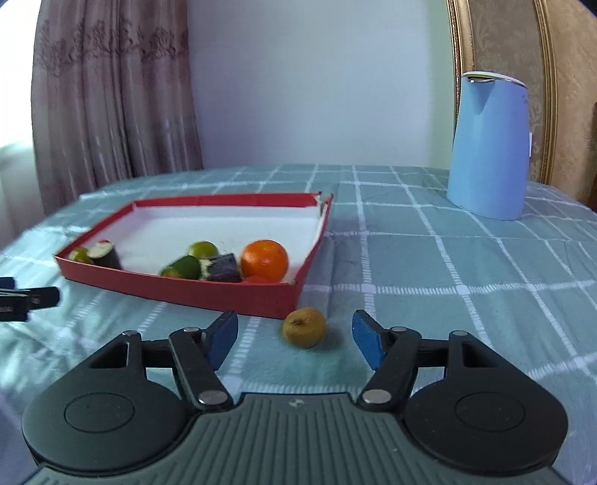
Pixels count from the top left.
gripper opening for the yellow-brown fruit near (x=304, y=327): 0.029 m
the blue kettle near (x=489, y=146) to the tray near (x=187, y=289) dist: 0.438 m
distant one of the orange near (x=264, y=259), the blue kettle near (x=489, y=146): the blue kettle
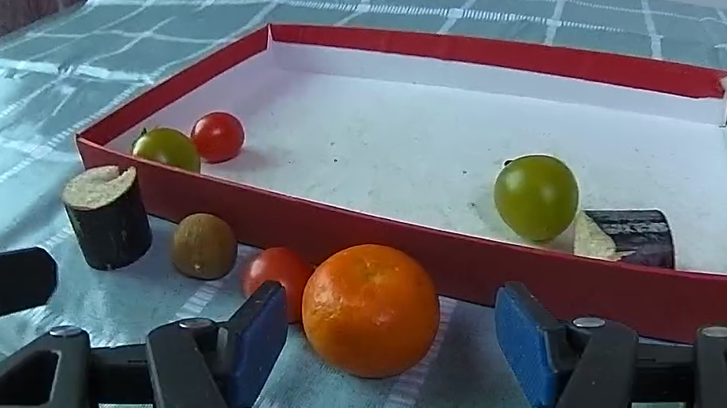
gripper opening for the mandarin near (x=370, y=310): 0.043 m
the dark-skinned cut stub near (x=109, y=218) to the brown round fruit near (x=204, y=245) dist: 0.043 m
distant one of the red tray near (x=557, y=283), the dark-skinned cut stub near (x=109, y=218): the dark-skinned cut stub
